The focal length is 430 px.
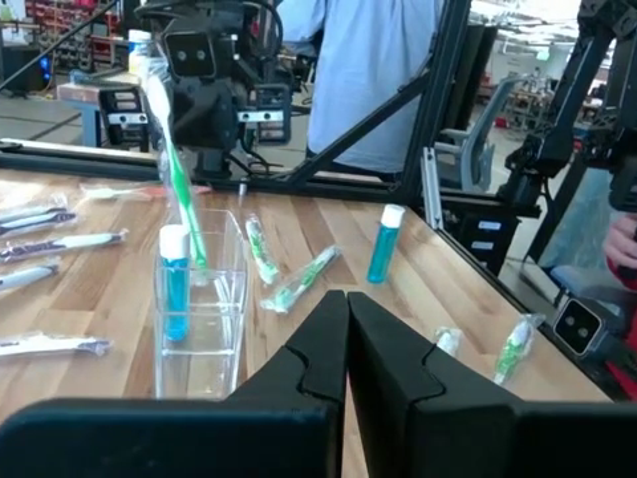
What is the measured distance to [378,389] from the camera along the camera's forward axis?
0.243ft

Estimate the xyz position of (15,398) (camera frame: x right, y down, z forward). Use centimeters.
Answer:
(-22.4, 11.8, 30.5)

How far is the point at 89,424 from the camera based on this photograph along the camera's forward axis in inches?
1.36

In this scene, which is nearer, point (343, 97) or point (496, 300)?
point (496, 300)

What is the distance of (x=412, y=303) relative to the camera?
533 mm

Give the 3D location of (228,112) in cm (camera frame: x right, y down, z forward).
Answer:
(-8.3, -11.8, 39.7)

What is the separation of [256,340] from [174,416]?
396 millimetres

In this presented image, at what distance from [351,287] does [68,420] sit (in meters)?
0.52

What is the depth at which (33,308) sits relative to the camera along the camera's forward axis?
1.319ft

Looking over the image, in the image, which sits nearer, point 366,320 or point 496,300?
point 366,320

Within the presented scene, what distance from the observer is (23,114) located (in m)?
3.27

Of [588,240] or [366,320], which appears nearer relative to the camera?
[366,320]

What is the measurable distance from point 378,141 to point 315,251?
47.6cm

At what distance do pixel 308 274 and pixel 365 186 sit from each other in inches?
15.91

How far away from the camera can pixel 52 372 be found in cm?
33.5

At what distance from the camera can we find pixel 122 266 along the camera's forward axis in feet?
1.64

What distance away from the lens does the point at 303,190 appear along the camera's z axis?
855 mm
